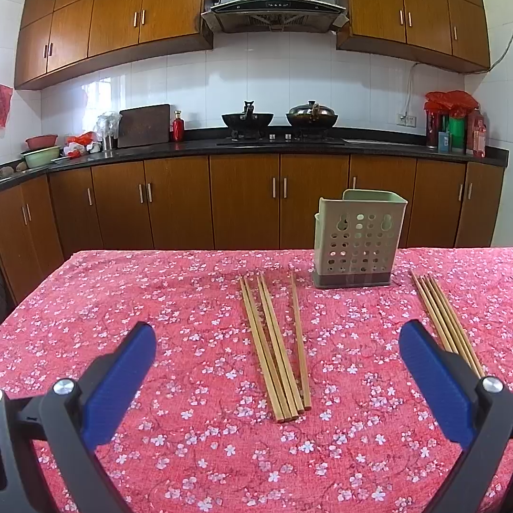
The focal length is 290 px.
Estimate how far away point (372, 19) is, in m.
1.392
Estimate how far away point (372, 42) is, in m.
1.550
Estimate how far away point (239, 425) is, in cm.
23.0
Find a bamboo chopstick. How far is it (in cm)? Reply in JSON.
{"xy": [279, 413], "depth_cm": 24.2}
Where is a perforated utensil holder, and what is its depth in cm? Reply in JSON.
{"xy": [359, 225], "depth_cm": 42.5}
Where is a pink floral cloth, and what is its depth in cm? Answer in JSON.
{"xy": [200, 458], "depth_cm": 19.3}
